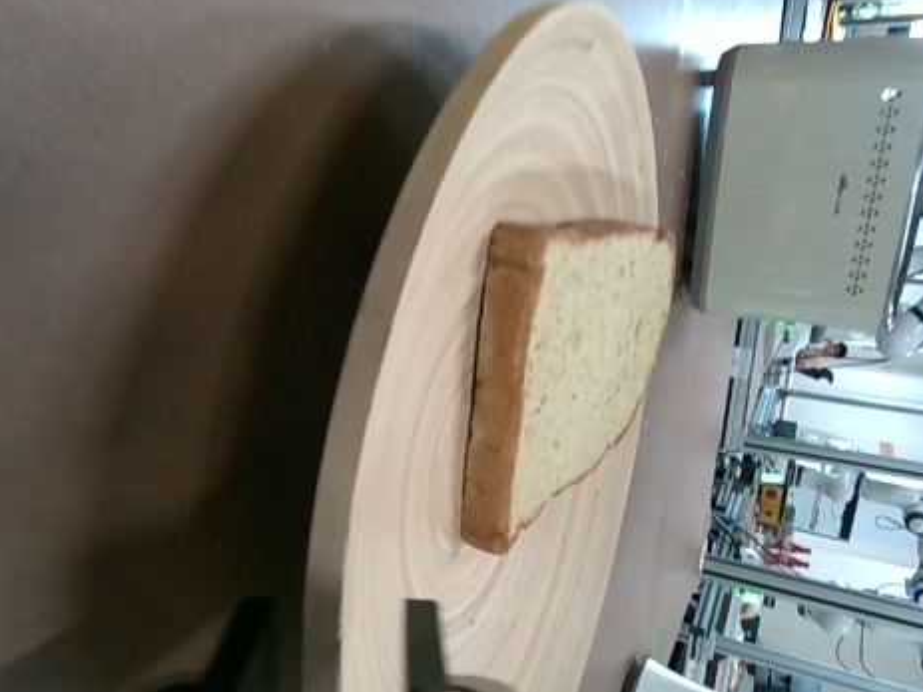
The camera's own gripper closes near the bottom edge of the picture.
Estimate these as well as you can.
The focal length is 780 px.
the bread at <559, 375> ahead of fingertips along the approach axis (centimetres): 12.6
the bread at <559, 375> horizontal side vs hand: right
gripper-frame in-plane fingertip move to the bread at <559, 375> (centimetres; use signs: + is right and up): 7.3, 5.4
